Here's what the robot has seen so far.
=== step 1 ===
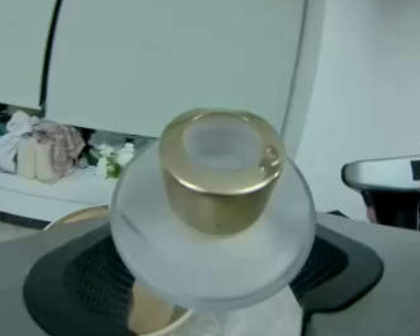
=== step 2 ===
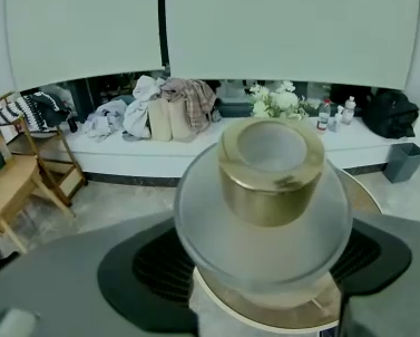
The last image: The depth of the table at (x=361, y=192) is 0.46 meters.
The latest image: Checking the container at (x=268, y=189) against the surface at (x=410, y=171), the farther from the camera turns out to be the surface at (x=410, y=171).
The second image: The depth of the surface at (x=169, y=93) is 0.87 meters.
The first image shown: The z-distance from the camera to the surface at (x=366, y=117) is 1.44 meters.
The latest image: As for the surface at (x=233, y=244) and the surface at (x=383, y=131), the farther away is the surface at (x=383, y=131).
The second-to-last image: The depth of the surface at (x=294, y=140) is 1.45 meters.
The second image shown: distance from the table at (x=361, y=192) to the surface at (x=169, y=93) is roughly 1.00 meters
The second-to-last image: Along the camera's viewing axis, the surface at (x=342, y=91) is 1.29 meters out.
